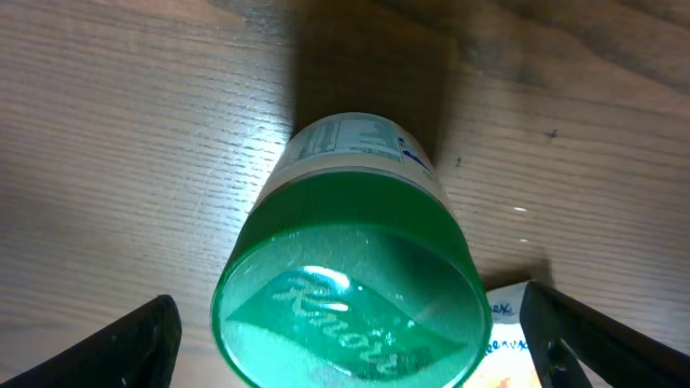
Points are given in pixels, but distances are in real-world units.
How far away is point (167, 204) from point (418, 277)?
5.40 inches

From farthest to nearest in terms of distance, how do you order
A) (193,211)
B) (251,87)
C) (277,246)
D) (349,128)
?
(193,211), (251,87), (349,128), (277,246)

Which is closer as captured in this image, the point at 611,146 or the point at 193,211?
the point at 611,146

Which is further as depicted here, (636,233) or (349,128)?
(636,233)

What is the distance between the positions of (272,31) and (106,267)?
155 mm

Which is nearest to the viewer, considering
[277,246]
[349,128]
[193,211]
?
[277,246]

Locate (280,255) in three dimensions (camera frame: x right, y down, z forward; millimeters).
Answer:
(-13, 14, 76)

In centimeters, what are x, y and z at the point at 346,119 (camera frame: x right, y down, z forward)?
(0.2, -2.7, 13.1)

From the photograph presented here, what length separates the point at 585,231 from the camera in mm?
162

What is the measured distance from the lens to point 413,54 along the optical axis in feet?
0.432

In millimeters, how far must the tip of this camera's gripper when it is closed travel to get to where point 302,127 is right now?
83

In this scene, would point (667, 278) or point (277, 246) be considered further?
point (667, 278)

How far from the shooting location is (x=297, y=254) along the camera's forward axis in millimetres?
76

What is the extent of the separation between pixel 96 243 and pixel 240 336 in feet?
0.469

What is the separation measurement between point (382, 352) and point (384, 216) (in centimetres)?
3.6

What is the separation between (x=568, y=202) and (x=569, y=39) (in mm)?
69

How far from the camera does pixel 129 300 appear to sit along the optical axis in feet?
0.652

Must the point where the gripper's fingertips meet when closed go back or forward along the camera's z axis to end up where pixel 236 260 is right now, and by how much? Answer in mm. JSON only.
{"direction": "back", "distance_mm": 19}

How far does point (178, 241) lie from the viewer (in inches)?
7.01

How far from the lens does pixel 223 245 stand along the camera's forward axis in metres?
0.177

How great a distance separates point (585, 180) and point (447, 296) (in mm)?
114

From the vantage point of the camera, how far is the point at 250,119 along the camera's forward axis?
147 millimetres

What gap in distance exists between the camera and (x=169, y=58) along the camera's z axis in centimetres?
13.7

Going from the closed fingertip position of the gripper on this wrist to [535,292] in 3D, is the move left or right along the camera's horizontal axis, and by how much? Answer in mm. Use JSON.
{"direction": "right", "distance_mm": 50}

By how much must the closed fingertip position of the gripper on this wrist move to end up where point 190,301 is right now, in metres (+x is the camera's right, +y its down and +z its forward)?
(-0.085, 0.027, 0.102)

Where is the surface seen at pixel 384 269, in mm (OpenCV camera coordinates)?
(9, 17, 76)

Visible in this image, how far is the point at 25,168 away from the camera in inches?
6.43
